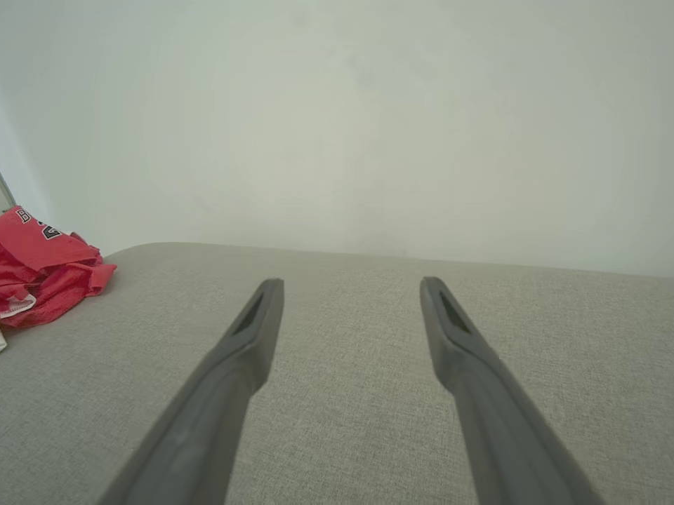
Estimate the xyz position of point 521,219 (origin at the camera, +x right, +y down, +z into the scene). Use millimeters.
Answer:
(274, -48, 492)

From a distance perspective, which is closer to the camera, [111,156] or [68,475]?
[68,475]

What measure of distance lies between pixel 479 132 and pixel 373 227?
229 mm

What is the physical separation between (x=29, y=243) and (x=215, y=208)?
35.1cm

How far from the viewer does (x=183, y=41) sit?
0.60m

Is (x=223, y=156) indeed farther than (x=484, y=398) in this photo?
Yes

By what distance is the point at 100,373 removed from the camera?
295mm

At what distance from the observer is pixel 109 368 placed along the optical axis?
0.30 metres

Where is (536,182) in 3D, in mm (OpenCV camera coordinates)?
(282, -99, 463)

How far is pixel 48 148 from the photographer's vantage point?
889 mm

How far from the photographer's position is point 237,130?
63.5cm

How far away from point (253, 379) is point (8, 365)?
0.39 m

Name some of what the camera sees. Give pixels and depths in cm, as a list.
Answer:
- garment (14, 271): 40.6 cm

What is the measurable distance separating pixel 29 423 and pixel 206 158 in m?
0.53

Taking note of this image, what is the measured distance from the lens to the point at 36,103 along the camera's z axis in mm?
839

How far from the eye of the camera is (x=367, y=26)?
474 mm

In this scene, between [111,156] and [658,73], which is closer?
[658,73]

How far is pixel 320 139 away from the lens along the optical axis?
1.888 ft
